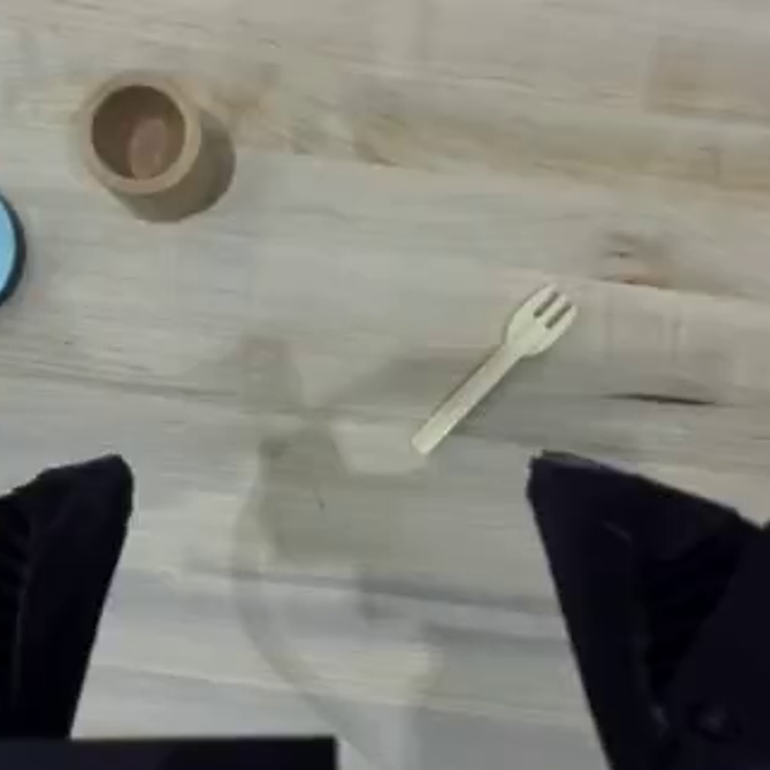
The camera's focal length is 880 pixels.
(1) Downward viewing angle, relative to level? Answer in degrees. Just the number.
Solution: 86
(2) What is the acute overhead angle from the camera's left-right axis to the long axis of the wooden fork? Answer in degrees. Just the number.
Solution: 44
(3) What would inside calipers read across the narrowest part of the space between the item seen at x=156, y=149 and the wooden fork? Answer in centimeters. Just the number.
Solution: 16
